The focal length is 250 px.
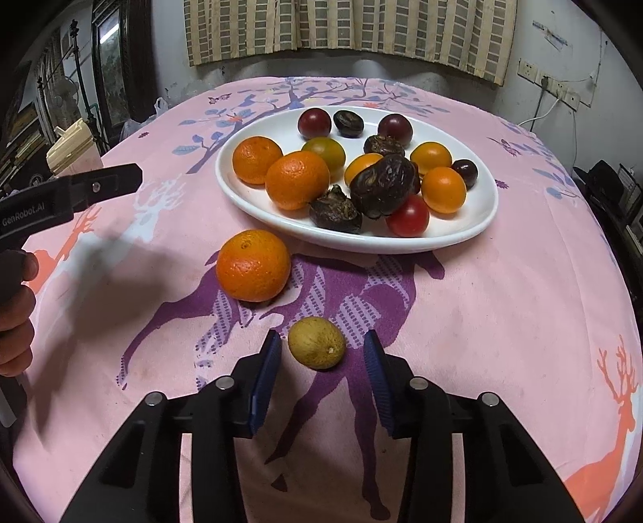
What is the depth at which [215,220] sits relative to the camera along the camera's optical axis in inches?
7.17

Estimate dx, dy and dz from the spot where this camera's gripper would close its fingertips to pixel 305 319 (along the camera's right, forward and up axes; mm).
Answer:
(-10, -12, 15)

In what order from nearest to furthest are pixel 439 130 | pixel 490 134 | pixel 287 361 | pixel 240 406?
pixel 240 406
pixel 287 361
pixel 439 130
pixel 490 134

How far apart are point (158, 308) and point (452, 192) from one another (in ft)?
0.739

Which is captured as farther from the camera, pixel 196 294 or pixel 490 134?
pixel 490 134

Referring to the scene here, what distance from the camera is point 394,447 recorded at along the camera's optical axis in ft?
0.309

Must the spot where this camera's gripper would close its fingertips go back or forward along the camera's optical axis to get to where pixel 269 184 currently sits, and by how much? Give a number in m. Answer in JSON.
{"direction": "forward", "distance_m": 0.028}

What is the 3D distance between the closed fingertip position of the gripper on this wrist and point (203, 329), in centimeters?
7.3

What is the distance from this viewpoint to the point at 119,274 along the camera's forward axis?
15.4 centimetres

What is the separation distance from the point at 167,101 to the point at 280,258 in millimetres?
1464

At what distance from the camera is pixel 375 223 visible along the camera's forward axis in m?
0.170

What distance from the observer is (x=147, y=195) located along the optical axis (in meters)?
0.215

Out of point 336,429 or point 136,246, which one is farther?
point 136,246

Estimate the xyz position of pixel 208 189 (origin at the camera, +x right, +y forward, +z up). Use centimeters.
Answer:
(-10.9, 20.8, 8.1)

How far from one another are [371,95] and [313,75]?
69.6 centimetres

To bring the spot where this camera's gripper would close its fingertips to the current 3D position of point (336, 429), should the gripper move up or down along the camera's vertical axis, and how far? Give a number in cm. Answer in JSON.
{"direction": "down", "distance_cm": 3.8}

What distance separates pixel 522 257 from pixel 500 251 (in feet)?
0.081

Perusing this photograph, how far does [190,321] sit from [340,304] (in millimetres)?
92

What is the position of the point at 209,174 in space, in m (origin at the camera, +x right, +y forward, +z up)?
(-0.119, 0.223, 0.103)

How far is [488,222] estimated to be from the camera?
0.139 meters

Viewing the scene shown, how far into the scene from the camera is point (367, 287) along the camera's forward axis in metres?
0.146

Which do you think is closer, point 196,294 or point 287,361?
point 287,361

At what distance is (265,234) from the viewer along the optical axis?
13.4 cm

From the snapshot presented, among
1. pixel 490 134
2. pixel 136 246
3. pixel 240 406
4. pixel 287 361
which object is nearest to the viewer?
pixel 240 406

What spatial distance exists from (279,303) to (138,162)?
34.3 centimetres

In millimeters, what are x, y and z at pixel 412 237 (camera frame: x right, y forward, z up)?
(57, 151, 24)

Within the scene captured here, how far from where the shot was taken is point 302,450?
3.75 inches
